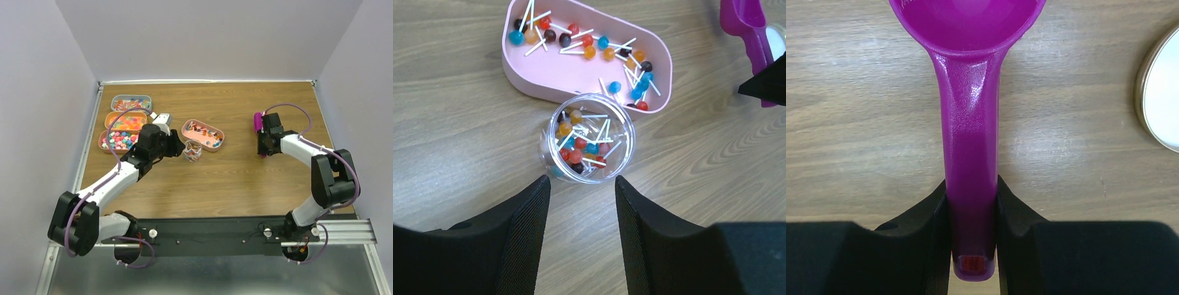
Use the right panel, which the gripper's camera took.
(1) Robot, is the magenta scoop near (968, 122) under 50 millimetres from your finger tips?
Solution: No
